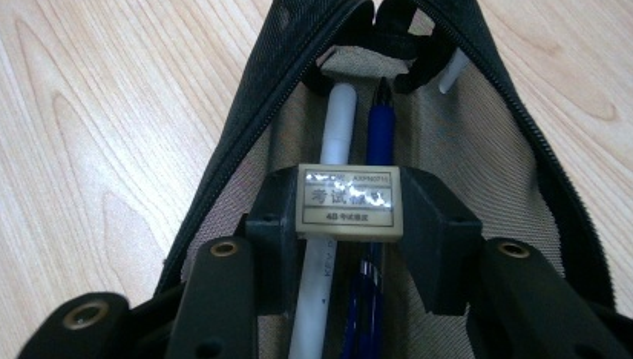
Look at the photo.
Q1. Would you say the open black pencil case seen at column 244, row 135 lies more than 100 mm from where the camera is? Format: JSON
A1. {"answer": false}

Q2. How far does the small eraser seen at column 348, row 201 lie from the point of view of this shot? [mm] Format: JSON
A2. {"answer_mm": 96}

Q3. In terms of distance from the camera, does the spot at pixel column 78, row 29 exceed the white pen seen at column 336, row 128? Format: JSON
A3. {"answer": true}

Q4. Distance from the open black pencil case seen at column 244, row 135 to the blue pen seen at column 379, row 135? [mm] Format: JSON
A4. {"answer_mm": 82}

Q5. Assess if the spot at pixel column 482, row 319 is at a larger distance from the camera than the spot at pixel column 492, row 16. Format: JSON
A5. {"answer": false}

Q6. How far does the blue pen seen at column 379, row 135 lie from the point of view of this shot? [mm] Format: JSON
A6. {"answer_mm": 150}

